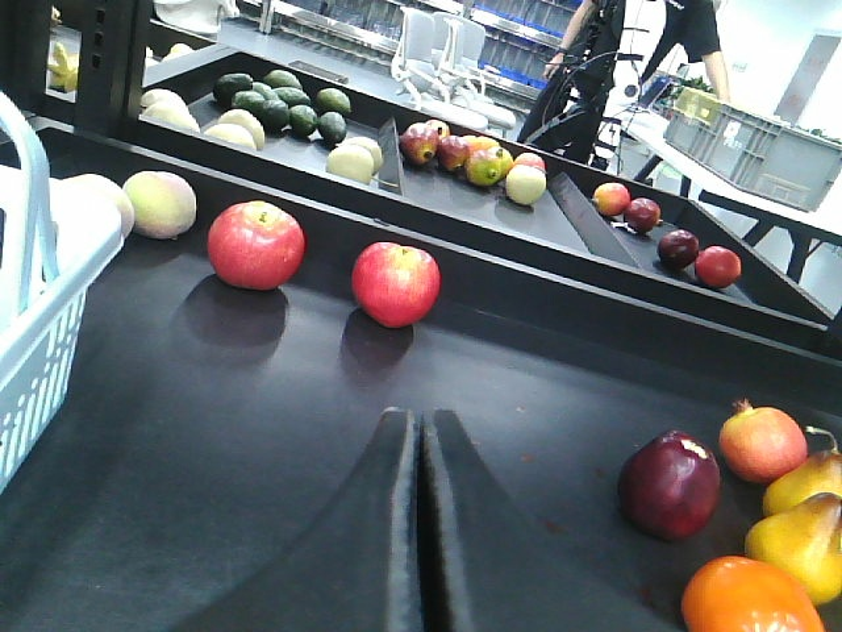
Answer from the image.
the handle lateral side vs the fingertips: left
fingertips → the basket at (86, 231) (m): 0.34
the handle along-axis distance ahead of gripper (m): 0.18
